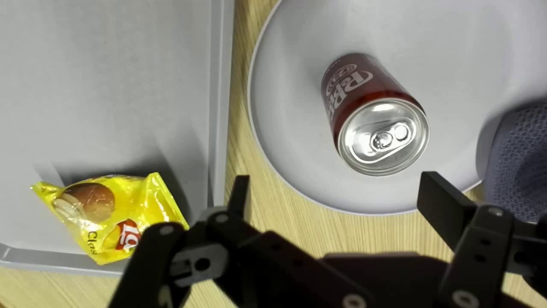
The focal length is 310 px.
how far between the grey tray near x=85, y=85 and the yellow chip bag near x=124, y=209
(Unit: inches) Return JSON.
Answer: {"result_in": 4.8}
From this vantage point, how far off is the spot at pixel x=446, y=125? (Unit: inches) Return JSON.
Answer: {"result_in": 11.8}
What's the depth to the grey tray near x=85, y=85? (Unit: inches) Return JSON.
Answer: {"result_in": 11.0}
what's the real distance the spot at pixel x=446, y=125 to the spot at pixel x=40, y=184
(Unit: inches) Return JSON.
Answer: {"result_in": 15.8}
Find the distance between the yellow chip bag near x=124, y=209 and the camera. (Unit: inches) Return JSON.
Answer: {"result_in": 12.2}
